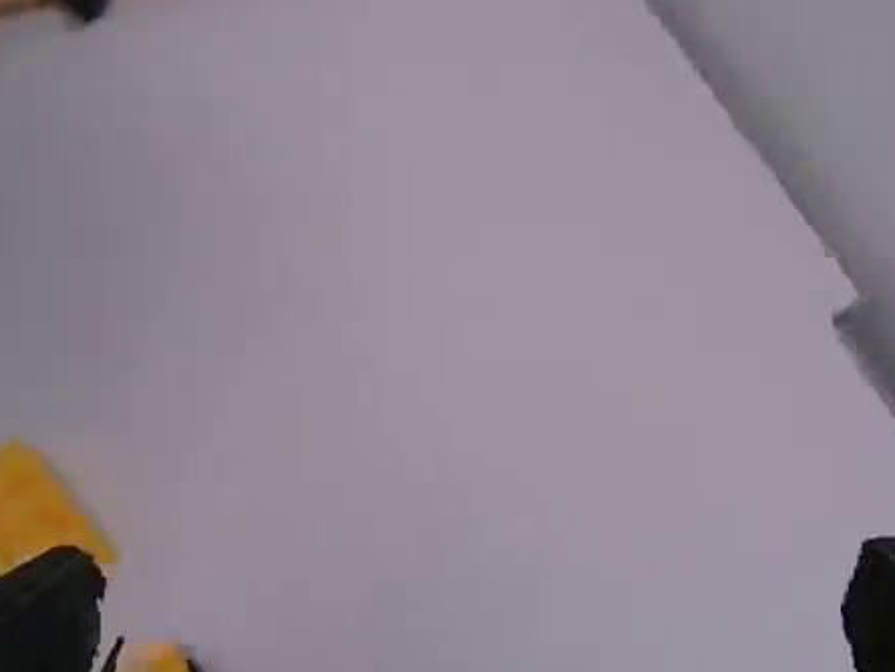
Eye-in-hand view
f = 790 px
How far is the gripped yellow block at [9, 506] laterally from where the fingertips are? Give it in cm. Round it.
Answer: 17 centimetres to the left
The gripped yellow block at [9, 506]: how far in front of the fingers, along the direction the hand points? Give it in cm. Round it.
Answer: 15 centimetres
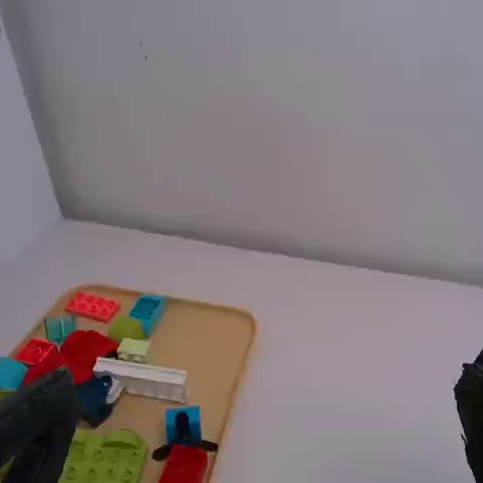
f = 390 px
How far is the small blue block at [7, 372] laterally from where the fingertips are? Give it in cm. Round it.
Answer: 27 centimetres to the left
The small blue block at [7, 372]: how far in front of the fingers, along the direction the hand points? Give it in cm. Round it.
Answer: 23 centimetres
